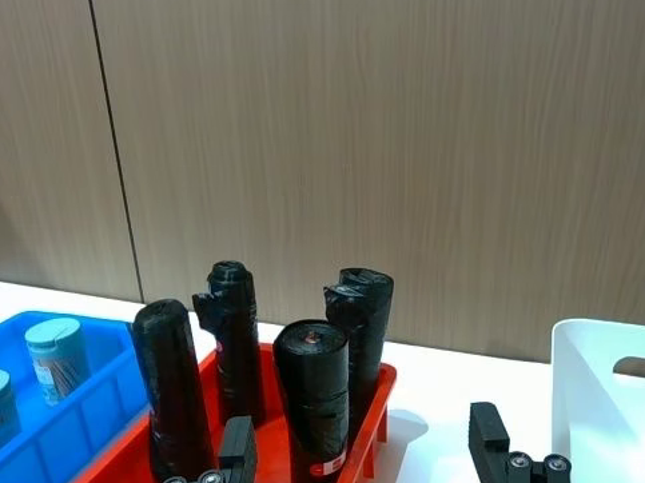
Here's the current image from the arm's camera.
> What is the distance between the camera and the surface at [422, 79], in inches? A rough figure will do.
About 21 inches.
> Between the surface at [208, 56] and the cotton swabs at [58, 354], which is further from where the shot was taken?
Farther: the surface at [208, 56]
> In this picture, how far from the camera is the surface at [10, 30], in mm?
I'd say 701 millimeters.
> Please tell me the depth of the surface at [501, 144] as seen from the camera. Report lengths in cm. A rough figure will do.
I'd say 53 centimeters.
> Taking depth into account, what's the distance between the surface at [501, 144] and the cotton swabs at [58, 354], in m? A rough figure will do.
Around 0.48 meters, point to point.
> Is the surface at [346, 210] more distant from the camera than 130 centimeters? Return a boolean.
false
